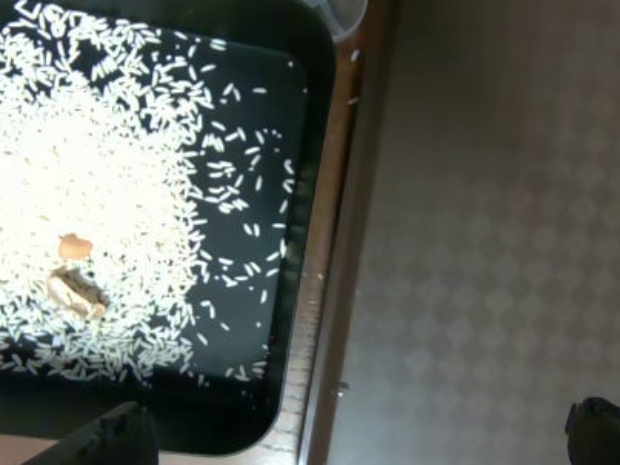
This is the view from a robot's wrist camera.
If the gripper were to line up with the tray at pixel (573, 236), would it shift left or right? Right.
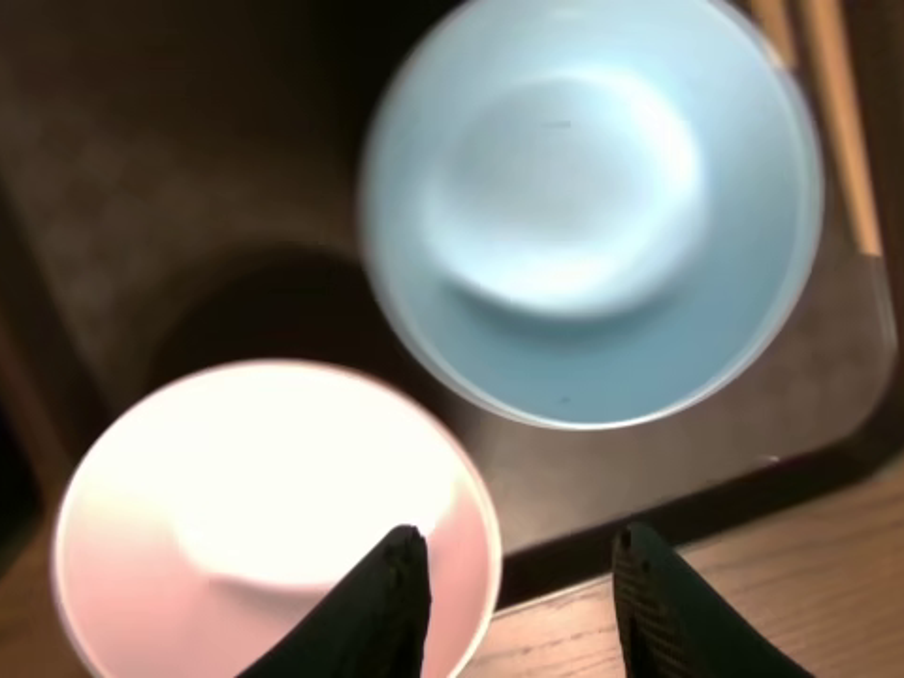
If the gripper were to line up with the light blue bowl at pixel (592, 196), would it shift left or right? Right.
